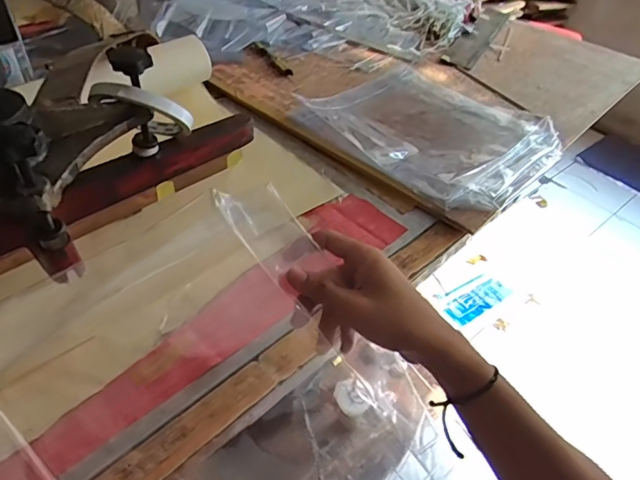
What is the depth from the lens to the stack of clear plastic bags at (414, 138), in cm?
70.6
